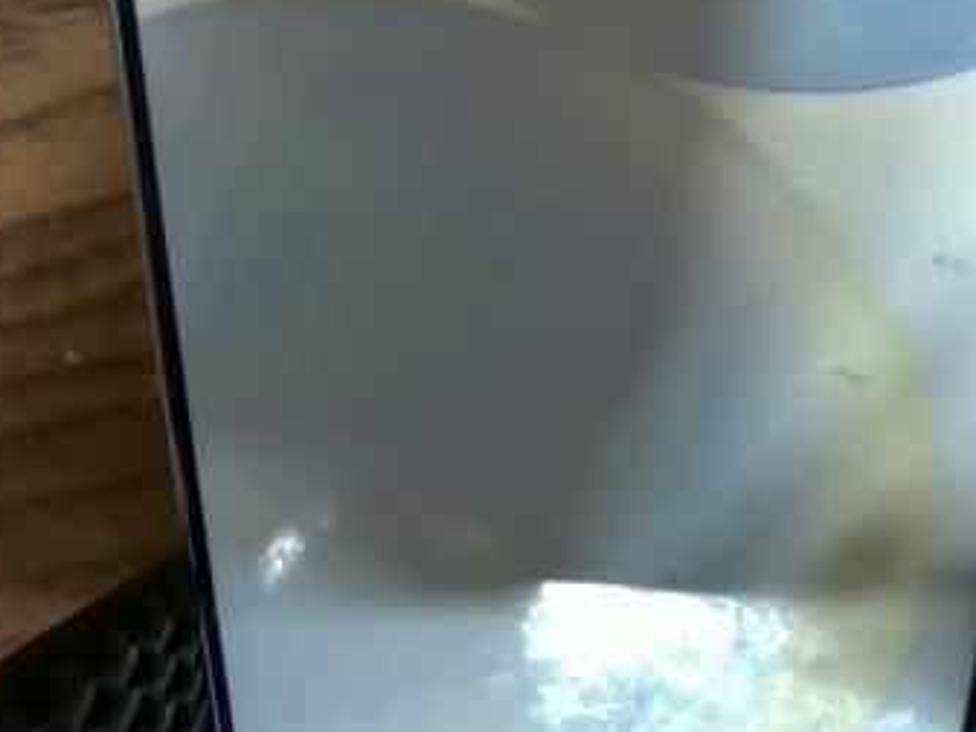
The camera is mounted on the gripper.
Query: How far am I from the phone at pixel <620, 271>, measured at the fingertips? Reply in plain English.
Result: From the fingertips, the distance to the phone at pixel <620, 271> comes to 4.0 cm.
